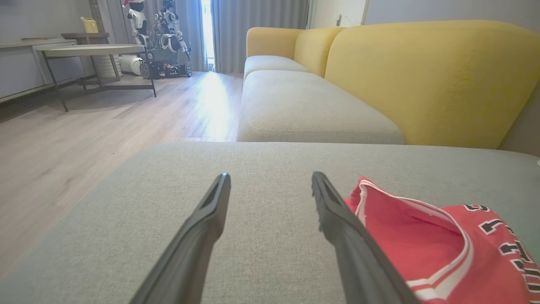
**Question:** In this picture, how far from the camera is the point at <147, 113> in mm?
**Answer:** 1644 mm

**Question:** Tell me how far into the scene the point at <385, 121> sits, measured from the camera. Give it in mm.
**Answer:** 730 mm

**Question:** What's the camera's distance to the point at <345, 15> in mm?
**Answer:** 1915 mm

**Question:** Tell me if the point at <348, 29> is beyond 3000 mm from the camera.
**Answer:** no

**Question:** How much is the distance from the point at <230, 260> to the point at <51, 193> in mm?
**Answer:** 1062 mm

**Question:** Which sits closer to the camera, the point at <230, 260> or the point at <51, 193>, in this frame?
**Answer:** the point at <230, 260>

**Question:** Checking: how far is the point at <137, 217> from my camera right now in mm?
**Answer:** 268 mm

